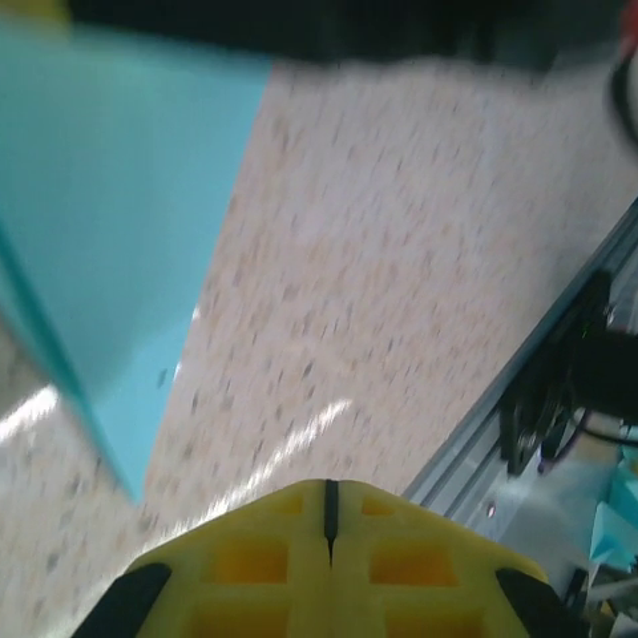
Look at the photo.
In the image from the wrist camera, what shift lines the gripper up on the blue paper at pixel (73, 162)? [inches] Answer: left by 2 inches, up by 2 inches
